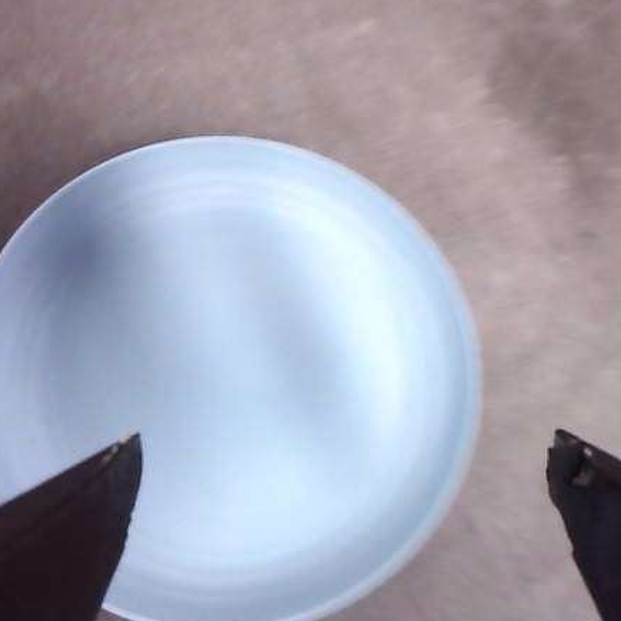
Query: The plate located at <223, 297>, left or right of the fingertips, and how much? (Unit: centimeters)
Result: 5.4 cm left
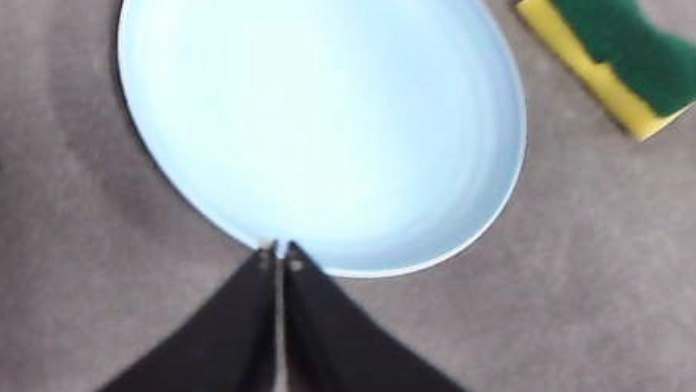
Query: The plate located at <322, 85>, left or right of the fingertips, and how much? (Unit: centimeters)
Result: 2.1 cm right
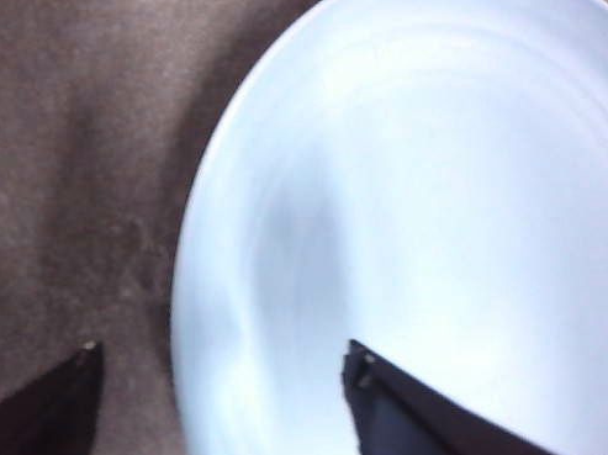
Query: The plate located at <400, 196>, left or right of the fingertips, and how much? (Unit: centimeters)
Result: 5.4 cm right
